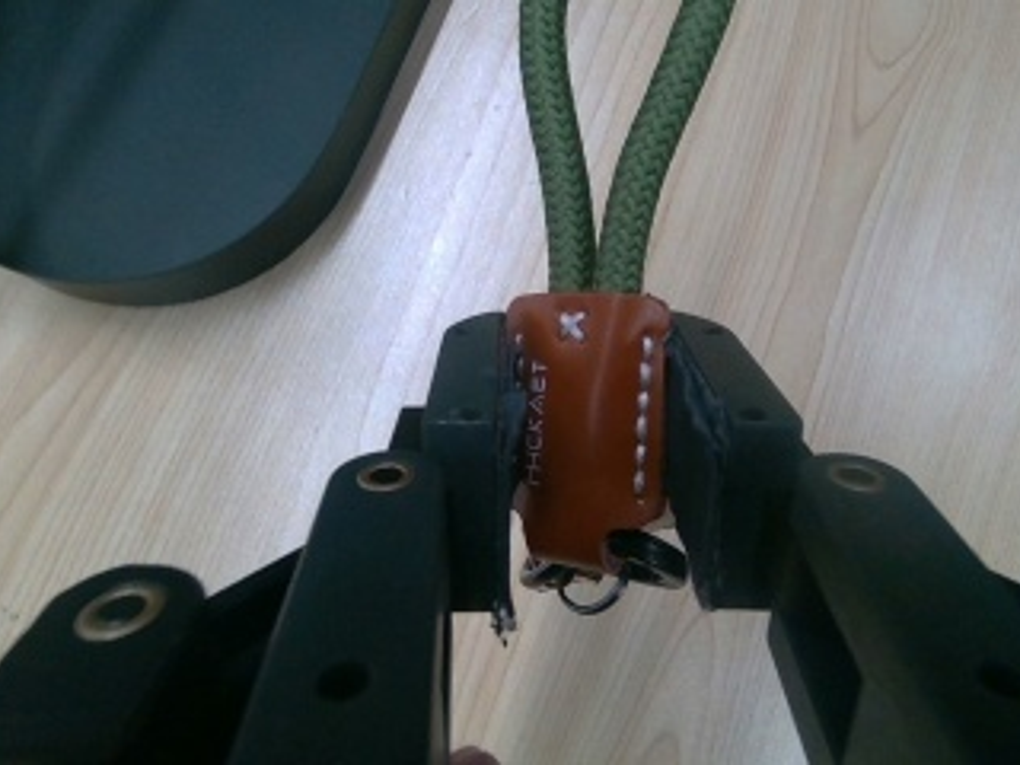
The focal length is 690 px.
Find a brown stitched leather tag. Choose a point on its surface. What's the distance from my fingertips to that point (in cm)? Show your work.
Where the fingertips would meet: at (569, 352), depth ≈ 10.8 cm
Brown stitched leather tag: at (588, 336), depth ≈ 9.5 cm
Ahead = object depth - fingertip depth = 9.5 - 10.8 = -1.3 cm
Right of the fingertips ≈ 0.2 cm
Down from the fingertips ≈ -0.2 cm
Straight-line distance = √(ahead² + right² + down²) = √((-1.3)² + 0.2² + (-0.2)²) = 1.3 cm
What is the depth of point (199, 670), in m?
0.06
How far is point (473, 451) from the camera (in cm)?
8.0
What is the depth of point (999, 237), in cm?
24.8
